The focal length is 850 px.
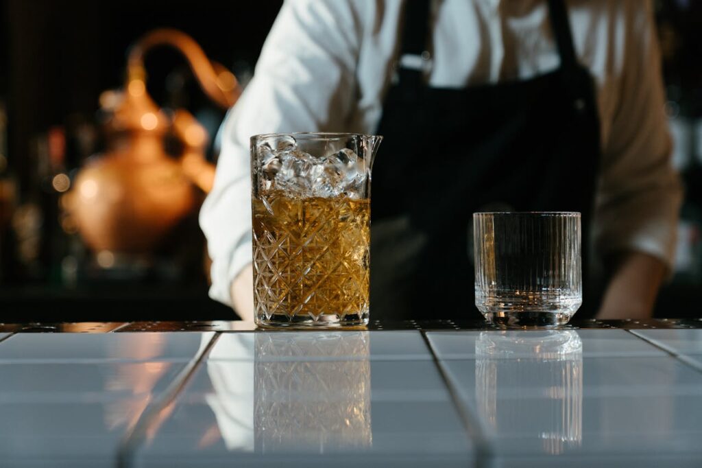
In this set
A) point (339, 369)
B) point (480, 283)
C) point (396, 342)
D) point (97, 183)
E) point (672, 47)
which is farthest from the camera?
point (672, 47)

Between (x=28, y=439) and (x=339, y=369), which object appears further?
(x=339, y=369)

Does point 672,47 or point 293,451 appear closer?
point 293,451

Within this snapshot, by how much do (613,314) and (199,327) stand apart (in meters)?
0.90

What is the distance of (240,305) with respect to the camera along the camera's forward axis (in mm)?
1115

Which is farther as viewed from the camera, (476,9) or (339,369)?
(476,9)

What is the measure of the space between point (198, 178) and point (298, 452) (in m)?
1.95

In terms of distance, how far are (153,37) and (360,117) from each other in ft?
3.67

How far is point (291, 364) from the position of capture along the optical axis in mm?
506

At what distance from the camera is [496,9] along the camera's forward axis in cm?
136

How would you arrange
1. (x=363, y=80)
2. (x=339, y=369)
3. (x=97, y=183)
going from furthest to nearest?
(x=97, y=183), (x=363, y=80), (x=339, y=369)

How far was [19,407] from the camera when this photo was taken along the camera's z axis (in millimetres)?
398

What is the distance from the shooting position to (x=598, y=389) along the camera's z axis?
0.43m

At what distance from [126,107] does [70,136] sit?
622mm

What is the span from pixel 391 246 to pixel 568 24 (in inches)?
18.4

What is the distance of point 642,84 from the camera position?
149cm

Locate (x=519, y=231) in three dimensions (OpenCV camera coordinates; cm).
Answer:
(14, 0, 68)

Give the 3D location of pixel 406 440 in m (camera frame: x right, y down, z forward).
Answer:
(0.02, 0.08, 0.34)

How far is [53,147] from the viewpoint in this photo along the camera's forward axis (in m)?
2.52

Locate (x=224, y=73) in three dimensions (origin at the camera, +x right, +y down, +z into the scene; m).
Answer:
(-0.39, -0.49, 2.61)

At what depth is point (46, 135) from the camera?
9.26ft

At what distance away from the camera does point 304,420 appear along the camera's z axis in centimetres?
37

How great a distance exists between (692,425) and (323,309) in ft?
1.15
